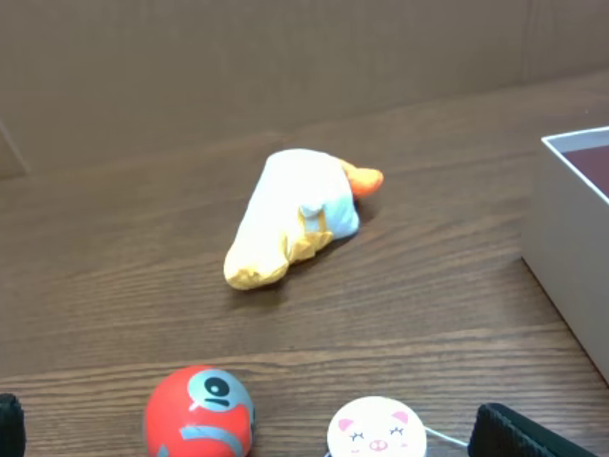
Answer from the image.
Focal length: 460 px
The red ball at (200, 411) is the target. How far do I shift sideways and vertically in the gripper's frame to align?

left: 2.4 cm, down: 9.2 cm

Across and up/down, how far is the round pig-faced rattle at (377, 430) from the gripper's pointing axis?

right: 6.7 cm, down: 11.5 cm

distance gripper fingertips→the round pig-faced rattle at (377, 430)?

~16.9 cm

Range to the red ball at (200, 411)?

~22.1 cm

